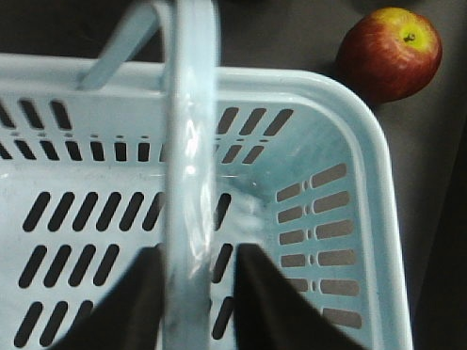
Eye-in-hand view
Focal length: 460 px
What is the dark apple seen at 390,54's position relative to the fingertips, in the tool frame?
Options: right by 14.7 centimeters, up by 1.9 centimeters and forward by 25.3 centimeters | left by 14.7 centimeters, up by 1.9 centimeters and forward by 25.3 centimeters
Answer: right by 14.7 centimeters, up by 1.9 centimeters and forward by 25.3 centimeters
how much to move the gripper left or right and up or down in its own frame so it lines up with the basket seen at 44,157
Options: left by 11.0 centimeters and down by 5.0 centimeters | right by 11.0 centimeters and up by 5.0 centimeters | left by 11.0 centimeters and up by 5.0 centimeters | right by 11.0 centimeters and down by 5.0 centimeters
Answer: left by 11.0 centimeters and down by 5.0 centimeters
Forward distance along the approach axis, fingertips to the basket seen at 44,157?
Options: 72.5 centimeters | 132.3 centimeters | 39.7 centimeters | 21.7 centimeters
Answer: 21.7 centimeters
